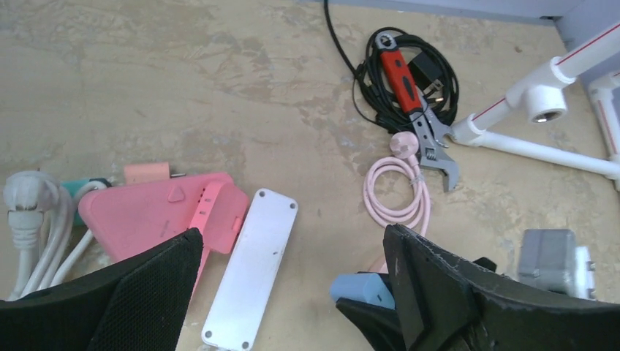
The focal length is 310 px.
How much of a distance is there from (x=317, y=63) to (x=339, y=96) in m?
0.06

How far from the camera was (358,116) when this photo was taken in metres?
0.45

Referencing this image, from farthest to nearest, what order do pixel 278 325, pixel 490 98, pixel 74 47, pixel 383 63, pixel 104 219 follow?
pixel 490 98, pixel 383 63, pixel 74 47, pixel 278 325, pixel 104 219

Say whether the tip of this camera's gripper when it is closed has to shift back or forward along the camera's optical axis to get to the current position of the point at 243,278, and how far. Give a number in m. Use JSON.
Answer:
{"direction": "forward", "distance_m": 0.162}

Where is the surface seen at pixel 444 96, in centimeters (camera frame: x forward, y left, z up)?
(49.1, -20.3, 12.9)

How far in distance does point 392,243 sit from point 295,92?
32.9cm

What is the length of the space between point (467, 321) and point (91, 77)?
429 mm

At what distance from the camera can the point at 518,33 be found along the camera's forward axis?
0.63m

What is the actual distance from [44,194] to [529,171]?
63.4 centimetres

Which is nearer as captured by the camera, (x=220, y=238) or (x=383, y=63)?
(x=220, y=238)

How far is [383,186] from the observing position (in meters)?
0.43

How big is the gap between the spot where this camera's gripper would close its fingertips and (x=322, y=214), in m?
0.24

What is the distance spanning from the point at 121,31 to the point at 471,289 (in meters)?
0.46

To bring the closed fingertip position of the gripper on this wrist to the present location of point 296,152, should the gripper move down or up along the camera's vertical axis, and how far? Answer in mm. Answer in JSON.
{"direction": "up", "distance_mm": 57}

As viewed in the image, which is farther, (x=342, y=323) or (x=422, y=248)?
(x=342, y=323)

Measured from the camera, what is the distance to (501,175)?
499mm

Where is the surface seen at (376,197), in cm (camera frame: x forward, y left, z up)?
(41.9, -8.3, -2.6)

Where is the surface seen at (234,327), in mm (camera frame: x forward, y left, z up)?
(295, 76, -141)

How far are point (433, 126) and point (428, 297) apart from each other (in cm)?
40.7

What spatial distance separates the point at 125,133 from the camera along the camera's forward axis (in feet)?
1.14

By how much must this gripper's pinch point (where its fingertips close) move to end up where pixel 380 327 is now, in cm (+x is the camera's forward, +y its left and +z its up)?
(10.0, -6.0, -9.4)

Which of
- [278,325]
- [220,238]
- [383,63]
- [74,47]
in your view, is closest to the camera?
[220,238]

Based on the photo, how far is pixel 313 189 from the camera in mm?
395

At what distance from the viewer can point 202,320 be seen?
1.035 feet

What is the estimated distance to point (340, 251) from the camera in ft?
1.25

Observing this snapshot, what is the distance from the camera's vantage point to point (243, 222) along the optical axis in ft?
1.09

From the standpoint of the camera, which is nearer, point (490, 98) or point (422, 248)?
point (422, 248)
